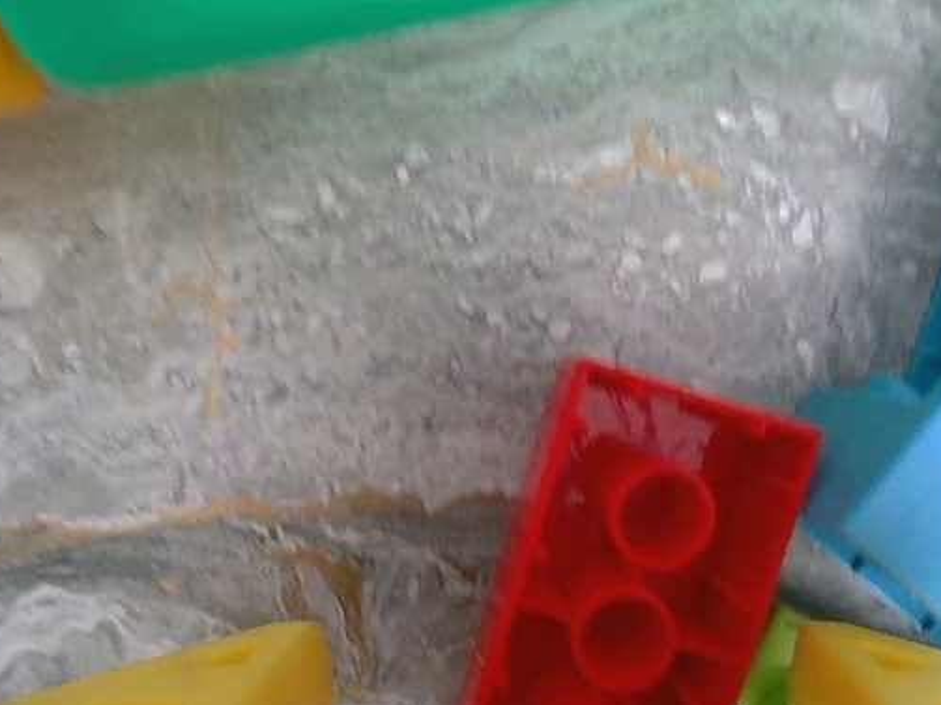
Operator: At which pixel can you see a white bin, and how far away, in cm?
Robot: white bin not found
